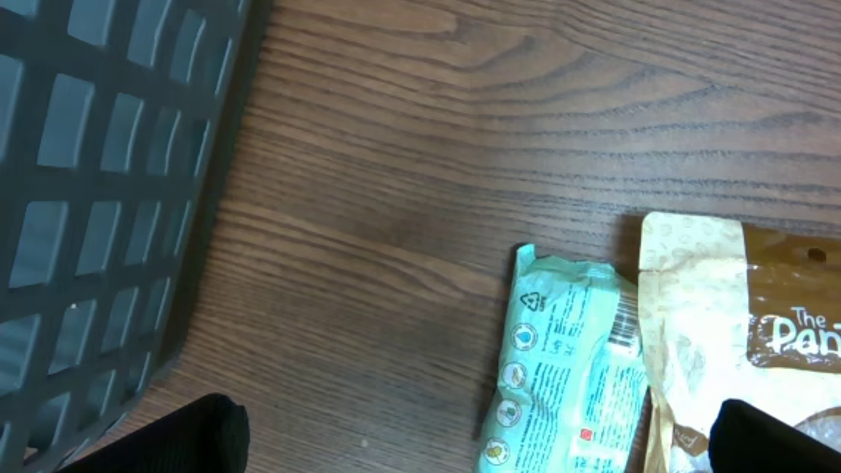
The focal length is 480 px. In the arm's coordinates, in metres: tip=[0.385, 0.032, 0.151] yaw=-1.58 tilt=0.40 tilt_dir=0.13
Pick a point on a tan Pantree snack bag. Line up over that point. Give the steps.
Tan Pantree snack bag: pixel (791, 319)
Going straight down, the gripper lands at: (487, 301)
Offset right in the image ≈ 0.125 m
Offset up in the image ≈ 0.003 m
Image right, in the arm's axes = (cos(yaw), sin(yaw)) = (cos(-1.58), sin(-1.58)) = (-0.009, -1.000)
Image up, in the arm's axes = (-sin(yaw), cos(yaw)) = (1.000, -0.009)
Move = offset right · image right + offset up · image up = 0.125 · (-0.009, -1.000) + 0.003 · (1.000, -0.009) = (0.002, -0.125) m
New position = tip + move = (0.385, 0.032) + (0.002, -0.125) = (0.387, -0.093) m
Length of the move = √(0.002² + (-0.125)²) = 0.125 m
Lined up before the move (within 0.02 m)? 0.125 ≥ 0.02, so no
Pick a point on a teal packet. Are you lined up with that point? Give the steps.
Teal packet: pixel (563, 416)
Going straight down, the gripper lands at: (487, 301)
Offset right in the image ≈ 0.037 m
Offset up in the image ≈ -0.050 m
Image right, in the arm's axes = (cos(yaw), sin(yaw)) = (cos(-1.58), sin(-1.58)) = (-0.009, -1.000)
Image up, in the arm's axes = (-sin(yaw), cos(yaw)) = (1.000, -0.009)
Move = offset right · image right + offset up · image up = 0.037 · (-0.009, -1.000) + (-0.050) · (1.000, -0.009) = (-0.050, -0.037) m
New position = tip + move = (0.385, 0.032) + (-0.050, -0.037) = (0.335, -0.005) m
Length of the move = √((-0.050)² + (-0.037)²) = 0.062 m
Lined up (within 0.02 m)? 0.062 ≥ 0.02, so no
